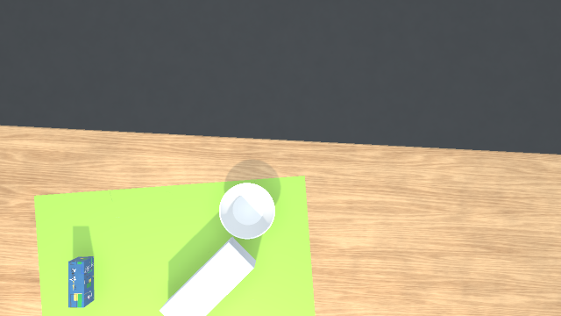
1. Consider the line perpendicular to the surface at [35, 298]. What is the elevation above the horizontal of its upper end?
90 degrees.
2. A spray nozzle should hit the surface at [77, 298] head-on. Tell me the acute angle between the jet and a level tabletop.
90 degrees.
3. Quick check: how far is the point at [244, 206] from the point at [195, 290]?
19 centimetres.
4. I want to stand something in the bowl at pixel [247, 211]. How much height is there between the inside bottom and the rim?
3 centimetres.
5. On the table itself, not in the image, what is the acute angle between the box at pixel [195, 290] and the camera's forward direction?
44 degrees.
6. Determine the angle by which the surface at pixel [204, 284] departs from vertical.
90 degrees.
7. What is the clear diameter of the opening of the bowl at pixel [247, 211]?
10 centimetres.
